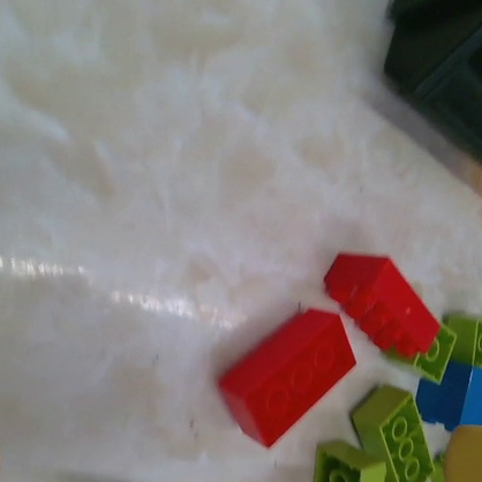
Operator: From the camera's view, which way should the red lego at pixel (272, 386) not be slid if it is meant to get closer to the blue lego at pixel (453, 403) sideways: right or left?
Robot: Left.
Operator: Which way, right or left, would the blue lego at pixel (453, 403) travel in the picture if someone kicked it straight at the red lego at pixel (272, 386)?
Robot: Left.
